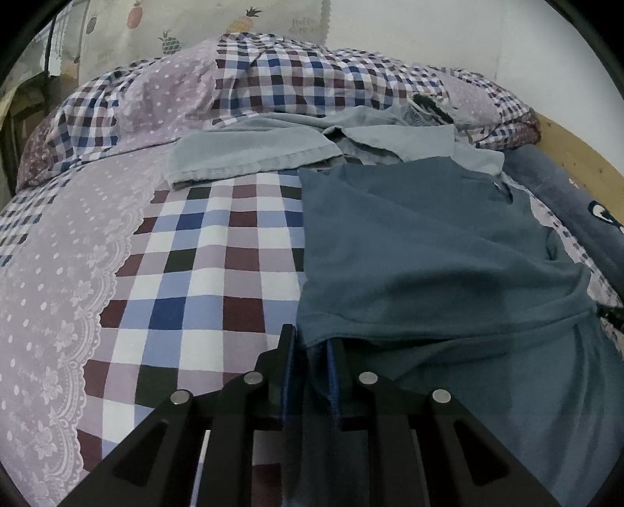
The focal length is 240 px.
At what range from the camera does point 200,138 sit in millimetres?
259

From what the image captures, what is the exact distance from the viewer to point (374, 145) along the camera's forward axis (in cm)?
30.0

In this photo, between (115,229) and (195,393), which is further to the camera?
(115,229)

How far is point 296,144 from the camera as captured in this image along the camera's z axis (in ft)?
0.936

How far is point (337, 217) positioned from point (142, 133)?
0.459 metres

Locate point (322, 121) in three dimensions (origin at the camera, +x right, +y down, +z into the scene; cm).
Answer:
(2.5, -25.1, 35.0)

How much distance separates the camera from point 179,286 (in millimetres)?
140

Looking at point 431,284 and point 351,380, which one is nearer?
point 351,380

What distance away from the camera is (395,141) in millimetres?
311

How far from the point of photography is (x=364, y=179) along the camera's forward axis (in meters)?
0.245

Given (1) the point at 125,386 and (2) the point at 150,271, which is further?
(2) the point at 150,271

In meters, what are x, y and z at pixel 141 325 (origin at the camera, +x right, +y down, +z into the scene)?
(-0.099, 0.033, 0.117)

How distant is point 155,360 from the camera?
0.103m

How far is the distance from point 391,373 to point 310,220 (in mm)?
126

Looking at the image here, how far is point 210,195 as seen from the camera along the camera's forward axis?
0.217 meters

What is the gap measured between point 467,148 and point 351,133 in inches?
8.79

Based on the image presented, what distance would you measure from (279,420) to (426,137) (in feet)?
1.465

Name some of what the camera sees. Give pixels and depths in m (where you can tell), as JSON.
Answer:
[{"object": "bunched checked quilt", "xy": [296, 78], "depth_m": 0.387}, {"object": "light grey garment", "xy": [254, 154], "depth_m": 0.267}, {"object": "dark blue pillow", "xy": [577, 211]}, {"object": "checked bedspread", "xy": [218, 273], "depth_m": 0.152}, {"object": "dark blue T-shirt", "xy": [429, 250], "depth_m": 0.159}]
